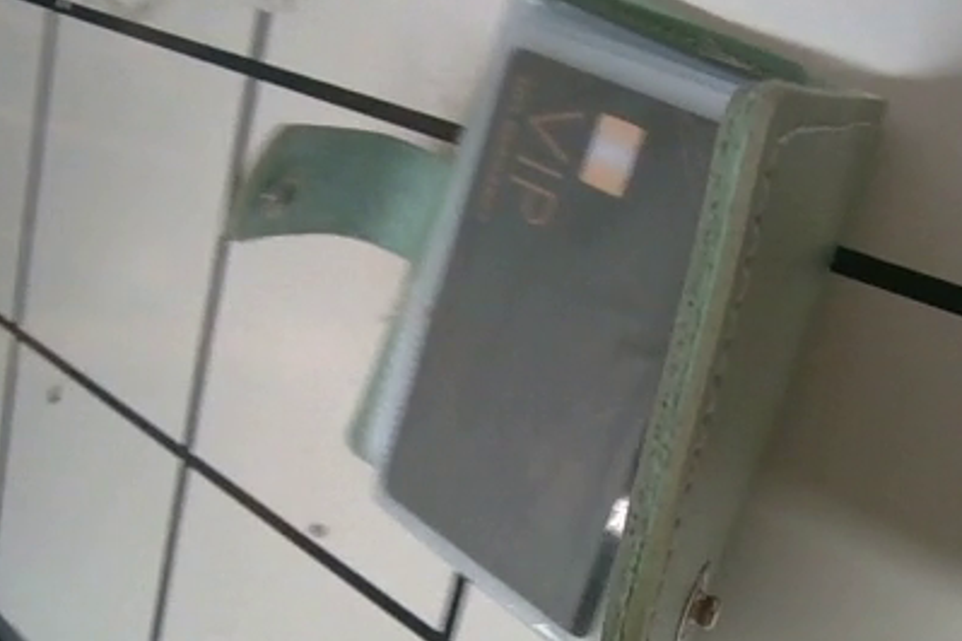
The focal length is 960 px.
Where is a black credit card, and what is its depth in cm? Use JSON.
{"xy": [529, 403], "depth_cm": 15.8}
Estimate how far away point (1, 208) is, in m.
0.302
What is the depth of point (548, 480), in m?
0.157
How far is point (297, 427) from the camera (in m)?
0.224
